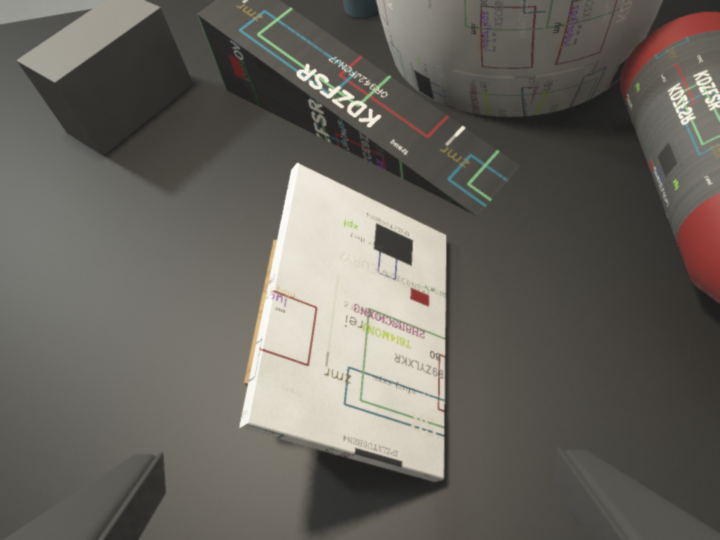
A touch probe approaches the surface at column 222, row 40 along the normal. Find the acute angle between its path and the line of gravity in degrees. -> 90
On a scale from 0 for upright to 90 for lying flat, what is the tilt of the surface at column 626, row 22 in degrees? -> 4
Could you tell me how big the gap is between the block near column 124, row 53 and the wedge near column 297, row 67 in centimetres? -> 3
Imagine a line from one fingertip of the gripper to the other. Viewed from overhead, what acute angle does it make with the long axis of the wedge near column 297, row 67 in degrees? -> 40
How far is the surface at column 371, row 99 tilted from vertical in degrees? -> 74
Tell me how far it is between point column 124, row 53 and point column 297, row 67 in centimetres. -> 11
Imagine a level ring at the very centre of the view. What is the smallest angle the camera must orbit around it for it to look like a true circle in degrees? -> 35
